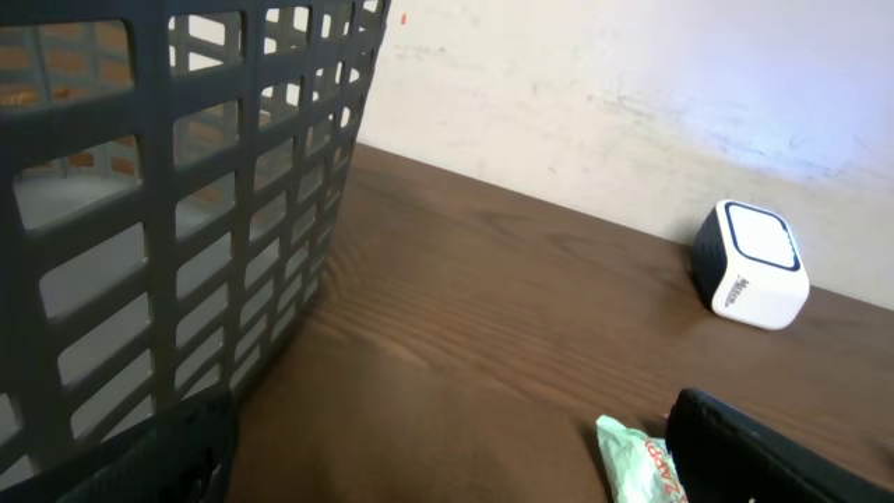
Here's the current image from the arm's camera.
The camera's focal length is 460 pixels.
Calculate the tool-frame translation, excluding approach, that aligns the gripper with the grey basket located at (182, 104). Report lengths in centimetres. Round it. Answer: It's 7 centimetres to the left and 6 centimetres up.
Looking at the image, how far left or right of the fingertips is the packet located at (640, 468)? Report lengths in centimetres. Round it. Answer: About 11 centimetres to the right.
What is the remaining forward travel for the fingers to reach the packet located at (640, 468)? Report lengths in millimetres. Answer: 109 millimetres more.
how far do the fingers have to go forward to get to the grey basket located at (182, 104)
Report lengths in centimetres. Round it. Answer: 5 centimetres forward.
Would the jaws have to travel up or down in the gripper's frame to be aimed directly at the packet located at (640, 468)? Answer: In gripper coordinates, the vertical direction toward the packet located at (640, 468) is down.
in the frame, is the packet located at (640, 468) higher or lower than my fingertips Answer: In the frame, the packet located at (640, 468) appears lower than the fingertips.
